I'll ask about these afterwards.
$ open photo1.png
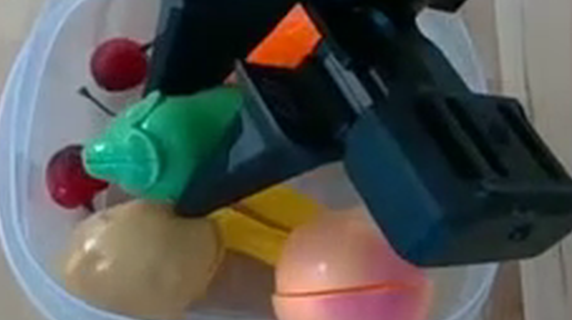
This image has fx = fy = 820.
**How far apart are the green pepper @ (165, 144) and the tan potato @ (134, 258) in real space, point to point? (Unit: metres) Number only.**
0.039

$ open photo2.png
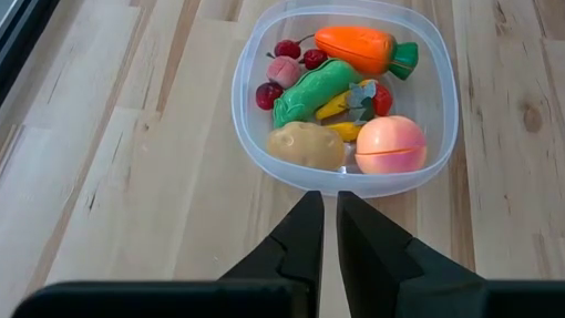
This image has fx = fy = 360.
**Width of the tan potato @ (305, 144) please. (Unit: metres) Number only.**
0.032

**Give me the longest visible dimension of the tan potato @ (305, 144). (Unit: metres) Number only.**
0.061

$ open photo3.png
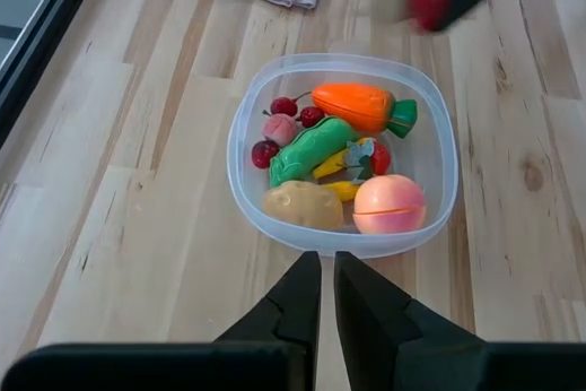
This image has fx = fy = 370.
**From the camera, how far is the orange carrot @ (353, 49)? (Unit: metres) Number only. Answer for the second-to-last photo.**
0.306

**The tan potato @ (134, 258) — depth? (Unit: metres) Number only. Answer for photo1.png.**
0.268

